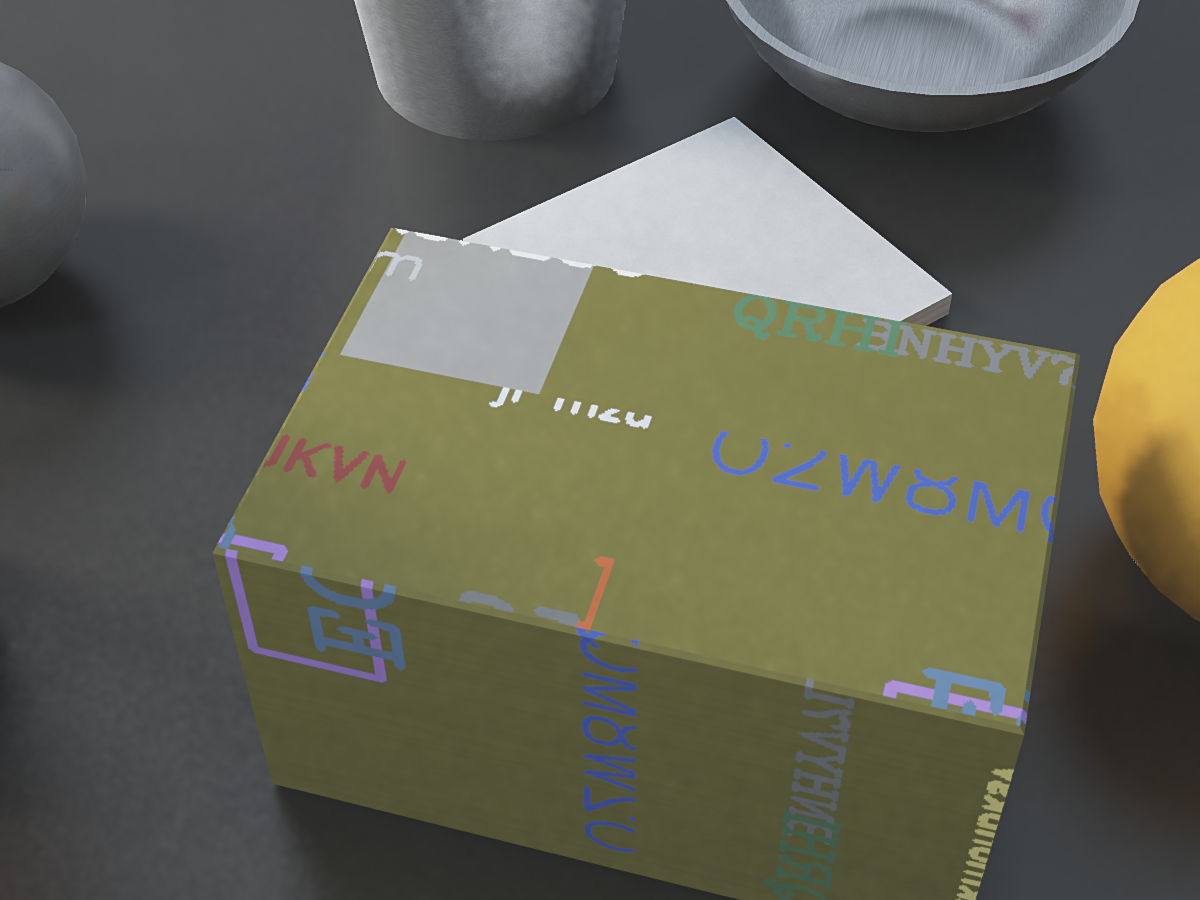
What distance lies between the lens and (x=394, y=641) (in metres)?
0.28

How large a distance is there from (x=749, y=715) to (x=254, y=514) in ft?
0.27

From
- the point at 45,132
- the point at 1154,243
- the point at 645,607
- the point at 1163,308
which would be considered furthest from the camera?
the point at 1154,243

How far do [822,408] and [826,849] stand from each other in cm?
7.0

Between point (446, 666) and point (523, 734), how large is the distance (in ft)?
0.06

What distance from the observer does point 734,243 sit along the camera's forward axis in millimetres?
410

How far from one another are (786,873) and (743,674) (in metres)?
0.05

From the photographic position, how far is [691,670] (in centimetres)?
26.1

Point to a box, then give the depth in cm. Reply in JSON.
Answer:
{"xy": [655, 573], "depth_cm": 26.9}

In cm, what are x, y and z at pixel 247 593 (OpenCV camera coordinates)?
(-5.4, 2.2, 27.8)

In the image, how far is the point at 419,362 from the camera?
299mm

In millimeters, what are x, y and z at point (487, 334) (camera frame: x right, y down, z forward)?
(-19, -19, 304)

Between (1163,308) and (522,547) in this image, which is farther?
(1163,308)

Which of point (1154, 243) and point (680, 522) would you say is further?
point (1154, 243)

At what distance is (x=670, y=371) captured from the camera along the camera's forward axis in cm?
29.8

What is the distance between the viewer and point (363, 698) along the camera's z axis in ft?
0.96

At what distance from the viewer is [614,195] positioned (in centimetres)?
42.1

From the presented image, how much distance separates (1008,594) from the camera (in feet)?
0.87
